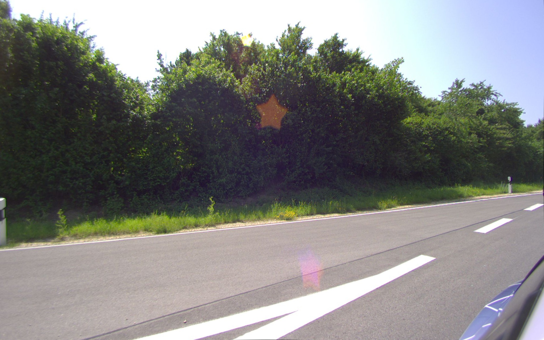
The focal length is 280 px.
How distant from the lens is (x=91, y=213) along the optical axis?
34.1ft

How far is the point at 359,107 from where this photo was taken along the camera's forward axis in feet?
56.1

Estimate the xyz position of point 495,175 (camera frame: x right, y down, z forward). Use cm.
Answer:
(2245, 84, 2781)

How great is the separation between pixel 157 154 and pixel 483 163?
27040 mm

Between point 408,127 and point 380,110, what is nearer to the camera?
point 380,110

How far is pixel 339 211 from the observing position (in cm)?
1097

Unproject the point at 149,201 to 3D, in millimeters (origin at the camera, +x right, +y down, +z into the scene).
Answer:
(-4610, 1304, 10893)

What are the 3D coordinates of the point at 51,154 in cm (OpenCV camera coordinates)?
(-785, -42, 1021)

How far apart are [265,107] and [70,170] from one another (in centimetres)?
869

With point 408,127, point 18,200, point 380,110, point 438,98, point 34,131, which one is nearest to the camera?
point 34,131

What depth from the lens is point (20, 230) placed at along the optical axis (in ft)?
24.2

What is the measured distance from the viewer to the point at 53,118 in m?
10.7

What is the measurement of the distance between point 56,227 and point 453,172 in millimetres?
25339

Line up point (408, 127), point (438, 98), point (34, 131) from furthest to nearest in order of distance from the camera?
1. point (438, 98)
2. point (408, 127)
3. point (34, 131)

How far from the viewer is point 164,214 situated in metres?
9.48

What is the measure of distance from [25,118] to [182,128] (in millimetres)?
5698

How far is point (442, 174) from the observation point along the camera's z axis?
2107 cm

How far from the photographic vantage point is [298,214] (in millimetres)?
10163

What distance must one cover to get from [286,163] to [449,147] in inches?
566

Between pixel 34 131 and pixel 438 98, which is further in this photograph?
pixel 438 98

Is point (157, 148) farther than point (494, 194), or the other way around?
point (494, 194)

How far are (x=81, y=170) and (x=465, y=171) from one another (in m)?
26.6

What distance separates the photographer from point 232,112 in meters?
13.1
